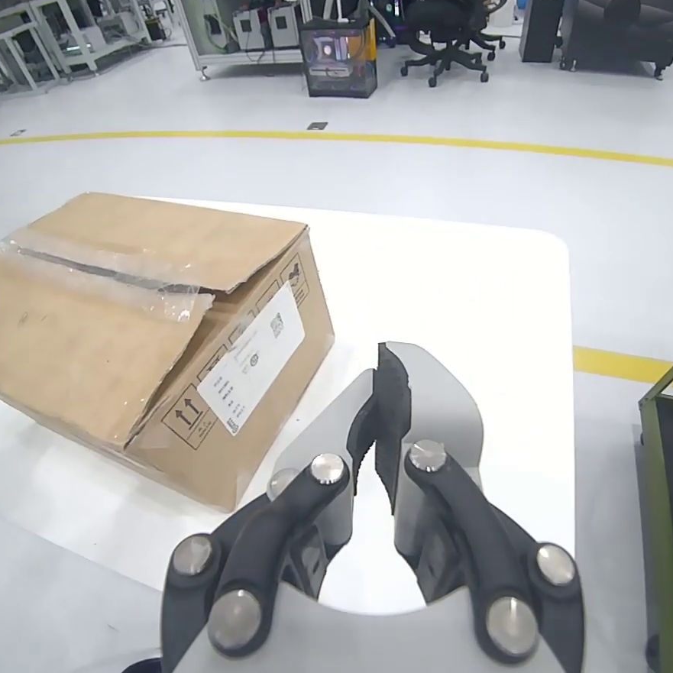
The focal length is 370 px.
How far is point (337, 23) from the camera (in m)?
2.315
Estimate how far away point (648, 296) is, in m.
1.305
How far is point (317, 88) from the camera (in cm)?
259.1
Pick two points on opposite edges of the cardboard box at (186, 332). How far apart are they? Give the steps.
Real size: about 33.3 cm
Opposite edges: (16, 232), (299, 399)
Size in pixels = sqrt((299 - 16)^2 + (399 - 232)^2) = 329 px
